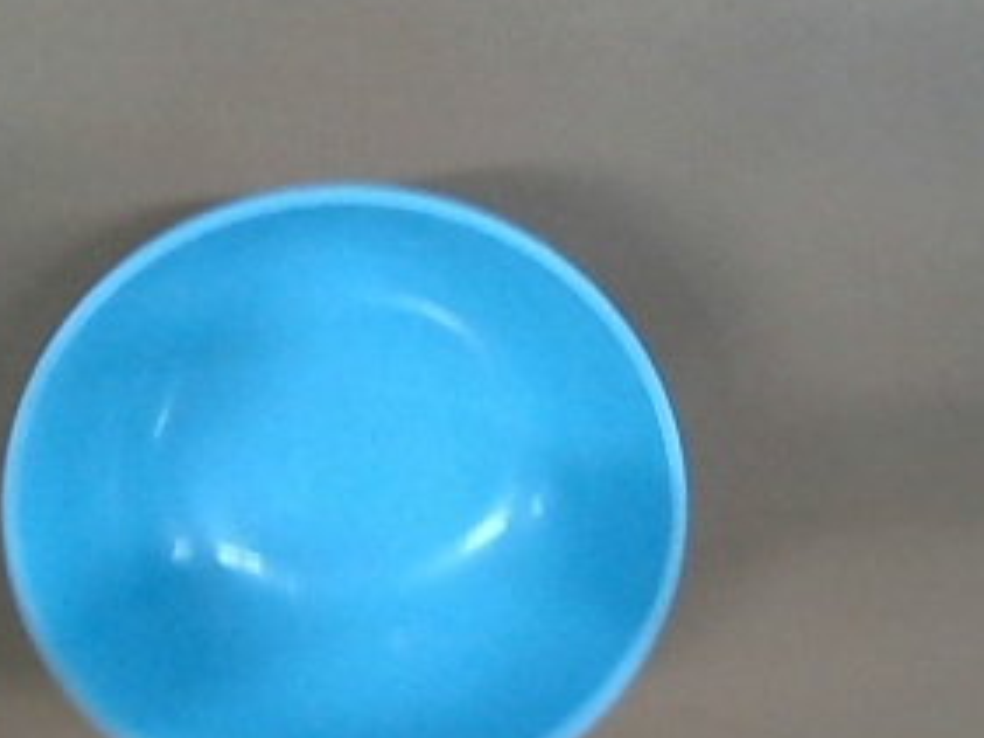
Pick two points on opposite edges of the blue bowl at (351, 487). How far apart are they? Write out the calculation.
Real size ≈ 13.4 cm
Edge pixels: (5, 505), (684, 505)
Apparent size = 684 - 5 = 679 px
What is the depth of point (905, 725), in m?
0.358
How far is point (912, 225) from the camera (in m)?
0.320
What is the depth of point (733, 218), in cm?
31.7
